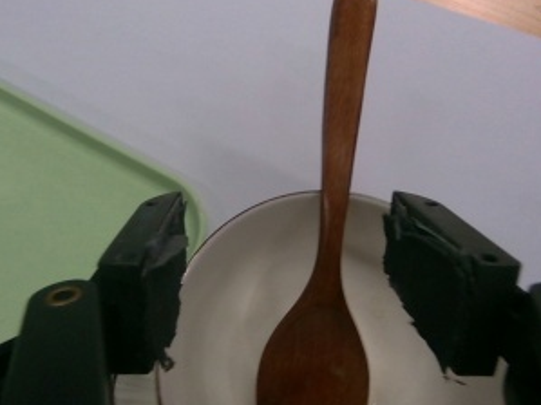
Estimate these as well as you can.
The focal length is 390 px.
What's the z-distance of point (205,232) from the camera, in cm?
About 20.9 centimeters
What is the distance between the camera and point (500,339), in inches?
About 2.9 inches
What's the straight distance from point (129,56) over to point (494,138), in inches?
About 9.8 inches
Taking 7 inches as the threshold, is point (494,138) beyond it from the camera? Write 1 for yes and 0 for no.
1
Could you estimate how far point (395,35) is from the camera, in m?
About 0.291 meters
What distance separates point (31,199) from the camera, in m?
About 0.214 meters
